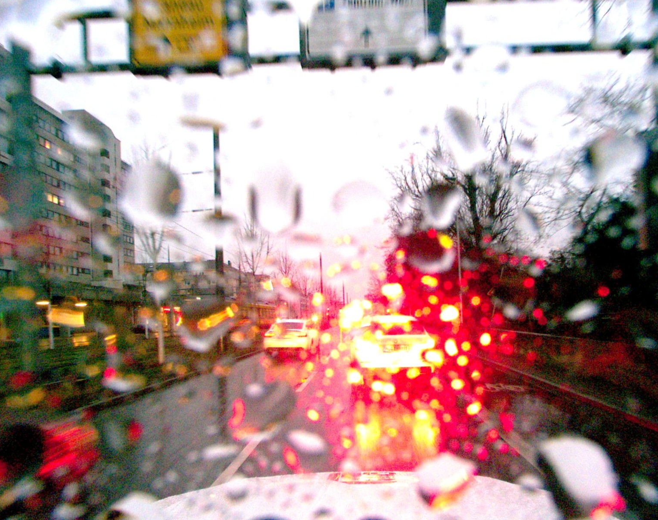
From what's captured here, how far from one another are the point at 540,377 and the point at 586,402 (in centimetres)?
214

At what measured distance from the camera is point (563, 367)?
30.4ft

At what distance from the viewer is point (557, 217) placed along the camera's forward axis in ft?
47.6

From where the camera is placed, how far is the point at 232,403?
23.7ft

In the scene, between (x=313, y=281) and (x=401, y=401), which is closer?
(x=401, y=401)

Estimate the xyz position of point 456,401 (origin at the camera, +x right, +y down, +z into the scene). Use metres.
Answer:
(2.38, 2.61, 7.49)

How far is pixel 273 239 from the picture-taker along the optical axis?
22.6 meters

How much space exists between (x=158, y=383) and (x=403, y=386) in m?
5.23

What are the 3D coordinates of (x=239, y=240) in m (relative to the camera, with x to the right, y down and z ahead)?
(-4.72, -0.95, 22.86)

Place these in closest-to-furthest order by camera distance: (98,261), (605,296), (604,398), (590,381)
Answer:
(604,398) → (590,381) → (605,296) → (98,261)

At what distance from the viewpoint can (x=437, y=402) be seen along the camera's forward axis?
7676 millimetres

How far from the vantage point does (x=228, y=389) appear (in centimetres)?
857

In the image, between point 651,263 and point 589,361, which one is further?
point 651,263

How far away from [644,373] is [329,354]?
5466mm

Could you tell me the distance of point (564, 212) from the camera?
14726 mm

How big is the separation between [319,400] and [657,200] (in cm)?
656

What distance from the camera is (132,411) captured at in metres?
6.84

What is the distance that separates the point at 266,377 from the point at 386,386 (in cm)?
776

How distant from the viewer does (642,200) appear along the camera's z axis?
6643mm

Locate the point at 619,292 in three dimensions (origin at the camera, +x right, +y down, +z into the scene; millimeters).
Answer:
(10987, 1210, 15179)

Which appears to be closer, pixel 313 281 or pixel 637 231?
pixel 637 231

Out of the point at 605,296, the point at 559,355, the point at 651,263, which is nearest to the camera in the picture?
the point at 559,355

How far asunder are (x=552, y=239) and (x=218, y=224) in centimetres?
1350
